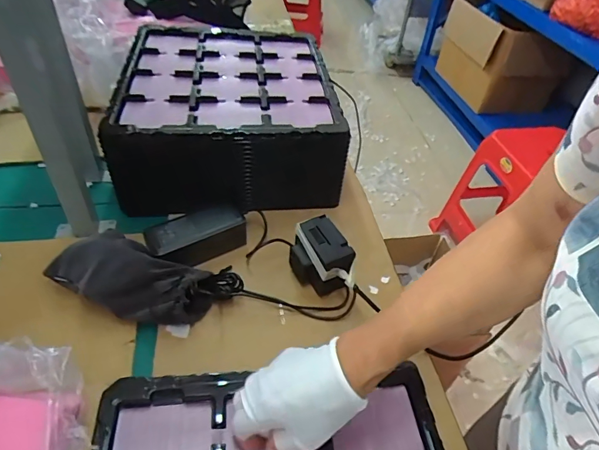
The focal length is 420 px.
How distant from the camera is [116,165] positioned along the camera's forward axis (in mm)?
553

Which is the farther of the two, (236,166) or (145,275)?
(236,166)

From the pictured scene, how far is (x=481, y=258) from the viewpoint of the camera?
0.371 metres

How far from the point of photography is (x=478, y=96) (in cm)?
183.9

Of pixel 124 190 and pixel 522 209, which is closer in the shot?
pixel 522 209

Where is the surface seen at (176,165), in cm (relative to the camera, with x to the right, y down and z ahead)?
(-16.9, -8.1, 56.8)

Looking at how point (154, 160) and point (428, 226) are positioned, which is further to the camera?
point (428, 226)

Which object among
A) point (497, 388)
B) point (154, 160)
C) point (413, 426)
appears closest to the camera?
point (413, 426)

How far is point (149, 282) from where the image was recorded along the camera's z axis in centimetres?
48.9

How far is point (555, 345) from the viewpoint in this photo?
23.8cm

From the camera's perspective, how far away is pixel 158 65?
68.6cm

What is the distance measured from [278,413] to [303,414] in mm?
22

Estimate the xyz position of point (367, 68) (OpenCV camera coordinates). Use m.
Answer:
(0.415, -0.961, 2.547)

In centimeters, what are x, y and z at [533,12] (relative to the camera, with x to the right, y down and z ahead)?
(94.1, -85.6, 166.8)

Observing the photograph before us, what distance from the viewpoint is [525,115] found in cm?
189.1

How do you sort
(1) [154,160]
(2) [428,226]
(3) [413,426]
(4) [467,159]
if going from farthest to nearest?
(4) [467,159], (2) [428,226], (1) [154,160], (3) [413,426]

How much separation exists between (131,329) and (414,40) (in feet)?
8.118

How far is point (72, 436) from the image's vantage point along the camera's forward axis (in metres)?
0.327

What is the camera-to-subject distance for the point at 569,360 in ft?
0.745

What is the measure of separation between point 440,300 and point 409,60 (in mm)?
2450

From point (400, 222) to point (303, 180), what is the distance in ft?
3.864

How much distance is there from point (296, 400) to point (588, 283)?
24.1 centimetres

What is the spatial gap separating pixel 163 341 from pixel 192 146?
25.1 centimetres
